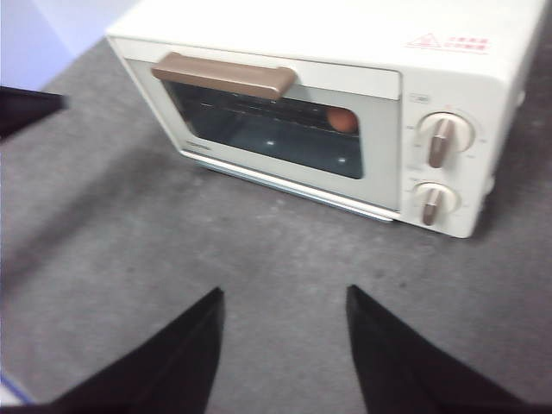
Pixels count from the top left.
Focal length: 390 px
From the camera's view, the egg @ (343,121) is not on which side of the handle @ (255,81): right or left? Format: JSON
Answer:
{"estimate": "left"}
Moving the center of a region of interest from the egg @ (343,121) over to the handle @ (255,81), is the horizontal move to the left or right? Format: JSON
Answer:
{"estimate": "left"}
